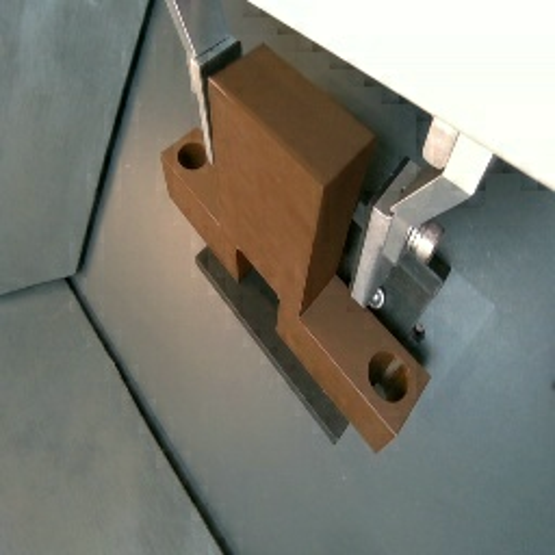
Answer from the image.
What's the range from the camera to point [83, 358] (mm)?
about 329 millimetres
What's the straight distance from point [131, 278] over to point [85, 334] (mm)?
about 75 millimetres
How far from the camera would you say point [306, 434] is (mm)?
about 230 millimetres
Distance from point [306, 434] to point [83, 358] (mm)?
about 231 millimetres
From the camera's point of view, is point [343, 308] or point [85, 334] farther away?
point [85, 334]
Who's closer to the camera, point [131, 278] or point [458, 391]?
point [458, 391]
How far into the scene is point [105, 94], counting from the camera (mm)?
about 286 millimetres
